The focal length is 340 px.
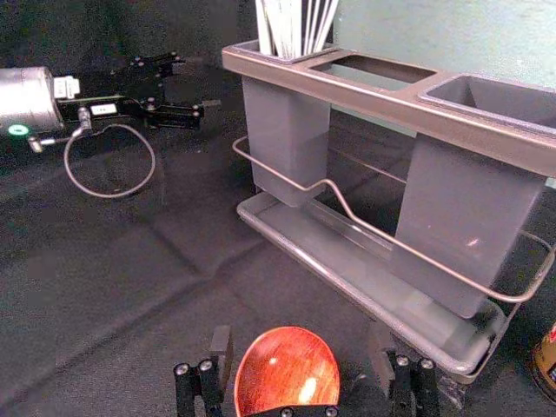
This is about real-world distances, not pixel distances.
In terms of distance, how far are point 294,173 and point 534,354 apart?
20.4 cm

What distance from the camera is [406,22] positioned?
707mm

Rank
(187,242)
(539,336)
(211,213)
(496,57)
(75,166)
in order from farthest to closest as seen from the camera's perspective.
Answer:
1. (496,57)
2. (75,166)
3. (211,213)
4. (187,242)
5. (539,336)

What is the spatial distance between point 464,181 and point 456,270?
0.187 feet

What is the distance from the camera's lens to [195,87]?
673mm

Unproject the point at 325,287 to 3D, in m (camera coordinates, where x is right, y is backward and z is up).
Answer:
(0.039, -0.276, -0.063)

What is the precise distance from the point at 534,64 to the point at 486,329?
56.7 centimetres

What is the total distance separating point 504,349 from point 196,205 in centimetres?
29.5

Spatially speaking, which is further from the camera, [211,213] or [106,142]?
[106,142]

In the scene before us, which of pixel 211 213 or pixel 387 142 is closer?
pixel 211 213

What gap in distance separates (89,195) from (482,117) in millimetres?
393

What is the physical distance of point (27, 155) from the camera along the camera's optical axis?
18.38 inches

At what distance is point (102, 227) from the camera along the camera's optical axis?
13.68 inches

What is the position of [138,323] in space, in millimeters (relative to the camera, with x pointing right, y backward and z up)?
(-104, -256, -86)

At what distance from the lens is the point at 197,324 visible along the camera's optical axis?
0.254 meters

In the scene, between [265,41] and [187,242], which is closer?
[265,41]

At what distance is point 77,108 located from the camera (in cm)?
31.3

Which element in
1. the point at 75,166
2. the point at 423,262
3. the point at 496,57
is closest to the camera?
the point at 423,262

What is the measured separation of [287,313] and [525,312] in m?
0.180

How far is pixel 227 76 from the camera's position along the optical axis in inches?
28.11

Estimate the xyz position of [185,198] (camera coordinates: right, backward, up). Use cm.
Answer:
(-10.1, -37.8, 1.2)

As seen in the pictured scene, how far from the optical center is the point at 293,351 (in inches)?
8.21

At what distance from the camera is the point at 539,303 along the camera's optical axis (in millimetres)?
263
